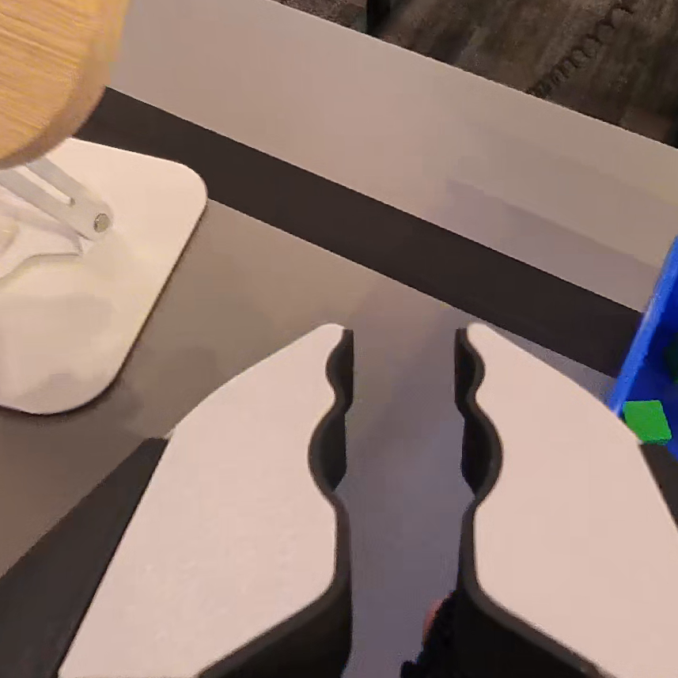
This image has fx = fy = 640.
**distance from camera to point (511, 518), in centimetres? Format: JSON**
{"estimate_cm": 7.8}

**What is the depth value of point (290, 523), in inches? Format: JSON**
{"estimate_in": 3.1}

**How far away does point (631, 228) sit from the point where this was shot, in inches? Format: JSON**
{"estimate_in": 14.7}

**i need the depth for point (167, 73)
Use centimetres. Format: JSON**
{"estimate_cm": 44.5}

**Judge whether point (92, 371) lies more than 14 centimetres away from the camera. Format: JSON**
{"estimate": true}

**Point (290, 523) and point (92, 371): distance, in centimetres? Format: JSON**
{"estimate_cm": 26.5}

